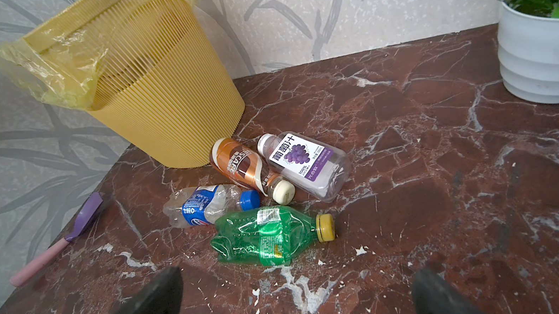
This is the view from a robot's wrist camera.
Query: The gripper stays where it is. In which sideways direction in the picture should the green bottle be moved to line up with it? Return JSON.
Result: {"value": "right"}
Query: Are my jaws positioned on the left of the blue cap located at <249, 202>? Return JSON.
Result: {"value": false}
Query: Quick check: if the gripper pushes 300 millimetres straight ahead, do the fingertips go beyond the green bottle? Return JSON.
Result: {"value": true}
Query: Is a 130 millimetres forward movement of the gripper going to undershoot the blue cap located at <249, 202> with the fingertips? Return JSON.
Result: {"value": true}
